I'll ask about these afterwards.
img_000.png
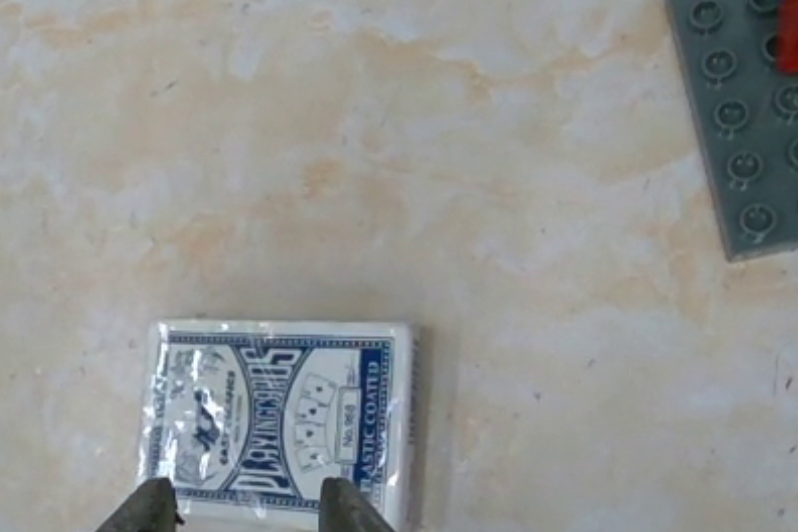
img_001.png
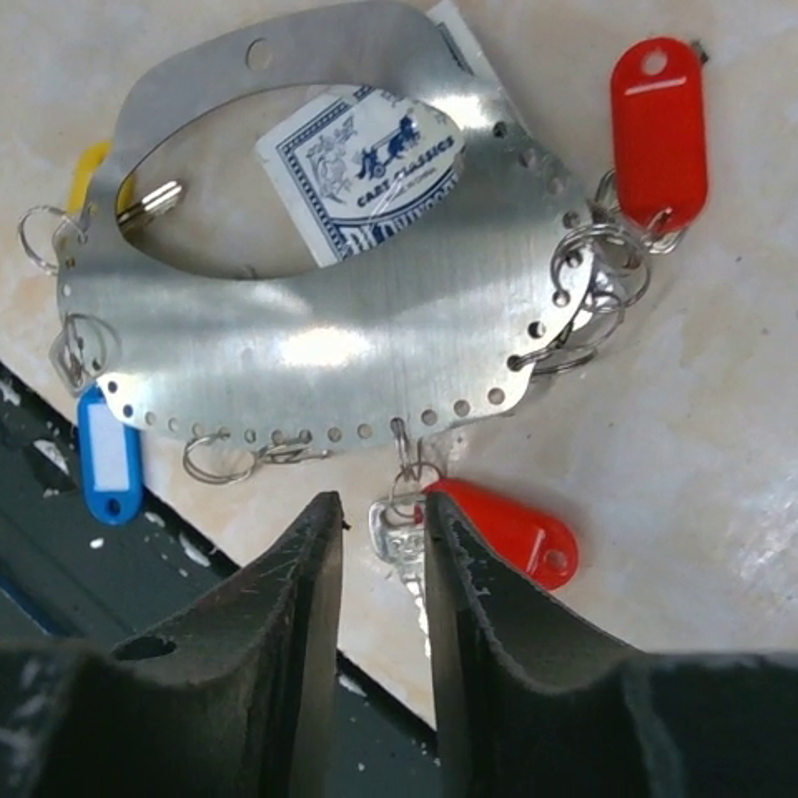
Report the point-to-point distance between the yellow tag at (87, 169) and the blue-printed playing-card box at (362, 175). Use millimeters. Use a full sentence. The Euclidean distance from the yellow tag at (87, 169) to the blue-printed playing-card box at (362, 175) measures 108 mm.
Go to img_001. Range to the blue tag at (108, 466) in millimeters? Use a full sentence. The depth of the blue tag at (108, 466) is 244 mm.
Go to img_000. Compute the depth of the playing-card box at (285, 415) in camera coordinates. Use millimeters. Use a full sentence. The playing-card box at (285, 415) is at a depth of 274 mm.
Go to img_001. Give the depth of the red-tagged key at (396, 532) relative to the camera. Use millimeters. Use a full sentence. The red-tagged key at (396, 532) is at a depth of 217 mm.
